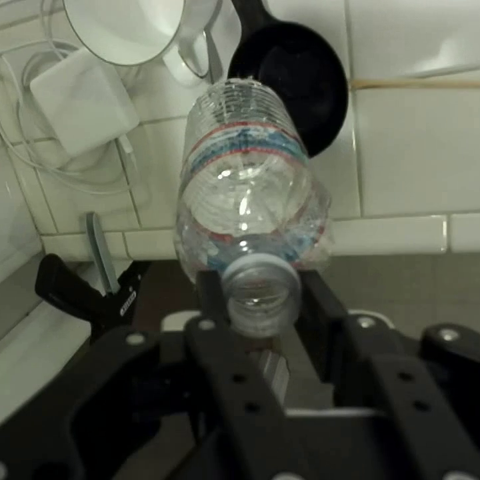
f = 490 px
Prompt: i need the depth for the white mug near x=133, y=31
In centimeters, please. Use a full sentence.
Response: The distance between the lens and the white mug near x=133, y=31 is 35.9 cm.

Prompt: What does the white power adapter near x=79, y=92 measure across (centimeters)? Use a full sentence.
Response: From the image, the width of the white power adapter near x=79, y=92 is estimated at 7.8 cm.

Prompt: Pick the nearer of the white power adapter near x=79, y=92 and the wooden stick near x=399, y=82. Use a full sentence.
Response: Between the white power adapter near x=79, y=92 and the wooden stick near x=399, y=82, the lens is nearest to the wooden stick.

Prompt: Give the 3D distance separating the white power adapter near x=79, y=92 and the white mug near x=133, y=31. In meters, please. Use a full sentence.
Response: The vector from the white power adapter near x=79, y=92 to the white mug near x=133, y=31 has a length of 0.083 m.

